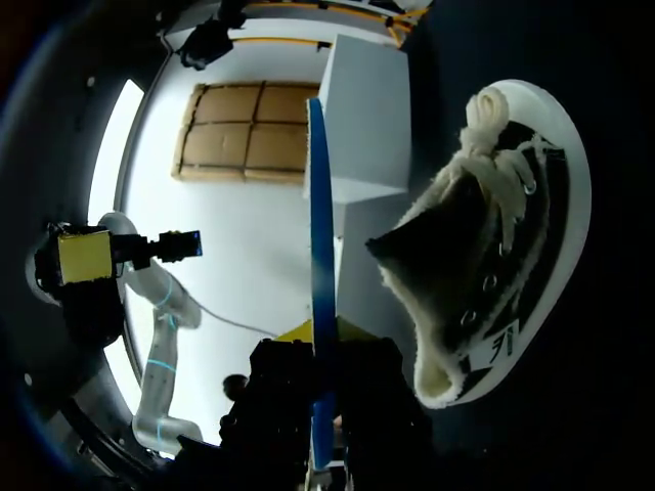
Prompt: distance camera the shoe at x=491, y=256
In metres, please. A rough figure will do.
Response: approx. 0.07 metres

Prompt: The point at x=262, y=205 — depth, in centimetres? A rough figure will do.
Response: approx. 147 centimetres

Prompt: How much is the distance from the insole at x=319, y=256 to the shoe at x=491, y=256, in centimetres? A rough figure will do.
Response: approx. 7 centimetres

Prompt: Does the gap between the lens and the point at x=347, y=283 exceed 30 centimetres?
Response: yes

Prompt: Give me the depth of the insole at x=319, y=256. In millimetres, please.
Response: approx. 79 millimetres

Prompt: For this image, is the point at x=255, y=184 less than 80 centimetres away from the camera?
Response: no

